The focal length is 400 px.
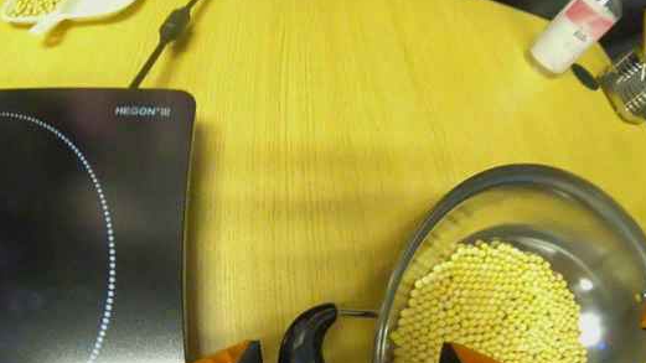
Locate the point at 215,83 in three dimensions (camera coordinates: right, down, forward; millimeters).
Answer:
(-89, -90, 305)

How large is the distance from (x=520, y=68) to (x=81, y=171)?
0.47m

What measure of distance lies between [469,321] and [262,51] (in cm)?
30.0

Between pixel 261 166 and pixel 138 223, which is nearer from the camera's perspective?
pixel 138 223

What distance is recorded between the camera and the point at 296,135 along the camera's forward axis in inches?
11.79

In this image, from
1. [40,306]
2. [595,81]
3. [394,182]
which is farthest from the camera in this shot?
[595,81]

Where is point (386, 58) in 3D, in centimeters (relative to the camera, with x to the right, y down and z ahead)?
(6.1, -13.8, 37.0)

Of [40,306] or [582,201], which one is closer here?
[40,306]

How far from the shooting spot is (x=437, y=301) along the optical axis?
9.54 inches

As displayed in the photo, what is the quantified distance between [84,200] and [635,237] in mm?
370

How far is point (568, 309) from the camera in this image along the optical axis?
25.4 centimetres

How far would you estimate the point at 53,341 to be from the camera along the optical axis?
0.14m

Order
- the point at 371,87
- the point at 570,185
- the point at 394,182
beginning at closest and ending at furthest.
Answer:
the point at 570,185 → the point at 394,182 → the point at 371,87

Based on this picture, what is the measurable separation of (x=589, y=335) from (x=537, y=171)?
165mm

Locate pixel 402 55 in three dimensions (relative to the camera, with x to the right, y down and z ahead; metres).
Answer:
(0.079, -0.147, 0.379)

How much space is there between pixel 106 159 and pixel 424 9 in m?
0.41

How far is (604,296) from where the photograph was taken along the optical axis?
24.6 cm

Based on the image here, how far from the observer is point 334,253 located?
26.0cm

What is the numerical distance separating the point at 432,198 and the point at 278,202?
0.12m

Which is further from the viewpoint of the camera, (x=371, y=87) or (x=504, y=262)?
(x=371, y=87)

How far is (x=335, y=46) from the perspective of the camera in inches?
14.22

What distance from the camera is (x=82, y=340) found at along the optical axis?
0.491 ft

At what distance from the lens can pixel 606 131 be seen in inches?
16.78
